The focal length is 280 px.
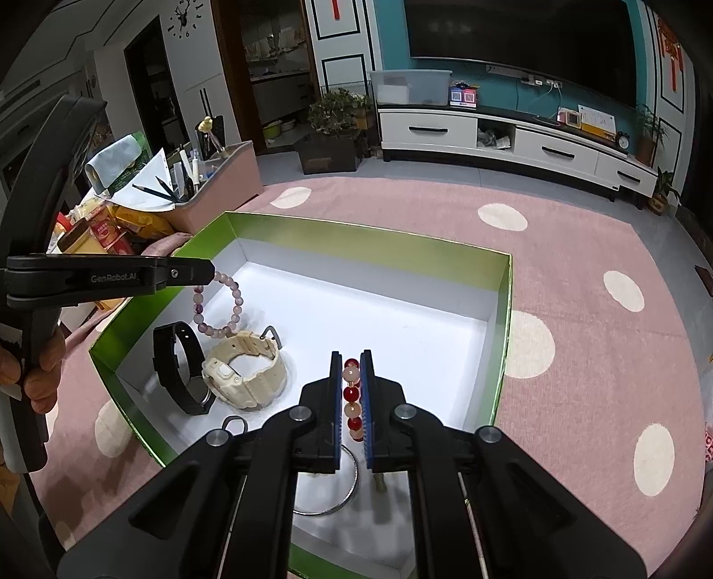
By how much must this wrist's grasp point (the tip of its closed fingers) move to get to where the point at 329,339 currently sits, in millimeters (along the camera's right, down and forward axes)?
(-20, 4, 94)

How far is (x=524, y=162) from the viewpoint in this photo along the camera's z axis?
4.302ft

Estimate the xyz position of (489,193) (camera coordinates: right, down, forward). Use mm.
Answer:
(212, -148, 367)

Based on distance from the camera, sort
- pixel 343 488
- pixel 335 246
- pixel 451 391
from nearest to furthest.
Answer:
pixel 343 488
pixel 451 391
pixel 335 246

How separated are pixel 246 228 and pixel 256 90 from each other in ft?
9.88

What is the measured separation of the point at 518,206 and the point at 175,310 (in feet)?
1.50

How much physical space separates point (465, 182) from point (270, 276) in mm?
1434

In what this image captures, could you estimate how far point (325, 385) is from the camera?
0.321ft

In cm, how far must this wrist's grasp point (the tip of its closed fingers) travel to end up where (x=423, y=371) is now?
8.4

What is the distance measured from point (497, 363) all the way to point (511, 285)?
0.162 feet

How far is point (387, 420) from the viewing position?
78 millimetres

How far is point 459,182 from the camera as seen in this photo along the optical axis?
1377 mm

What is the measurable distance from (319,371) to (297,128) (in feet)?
11.66

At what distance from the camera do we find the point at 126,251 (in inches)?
14.05

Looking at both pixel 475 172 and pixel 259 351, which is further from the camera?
pixel 475 172

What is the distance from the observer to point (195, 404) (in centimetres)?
17.2

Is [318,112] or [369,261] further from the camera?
[318,112]

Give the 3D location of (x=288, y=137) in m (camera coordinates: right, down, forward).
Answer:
(-0.736, -1.735, 2.733)

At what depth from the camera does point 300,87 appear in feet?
9.49

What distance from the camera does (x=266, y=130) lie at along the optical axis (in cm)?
263.2

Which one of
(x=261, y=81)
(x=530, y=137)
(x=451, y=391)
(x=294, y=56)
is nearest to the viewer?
(x=451, y=391)

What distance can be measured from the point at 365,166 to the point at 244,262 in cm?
156.0

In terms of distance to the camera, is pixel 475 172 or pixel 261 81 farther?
pixel 261 81

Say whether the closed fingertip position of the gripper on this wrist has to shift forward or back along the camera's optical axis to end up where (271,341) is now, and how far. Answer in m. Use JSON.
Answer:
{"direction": "forward", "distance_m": 0.067}

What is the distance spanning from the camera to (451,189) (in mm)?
372

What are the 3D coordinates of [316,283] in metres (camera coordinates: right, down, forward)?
(-0.036, -0.006, 0.271)

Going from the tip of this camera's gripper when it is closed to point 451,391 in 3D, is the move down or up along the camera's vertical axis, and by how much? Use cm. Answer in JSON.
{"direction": "down", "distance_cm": 3.6}
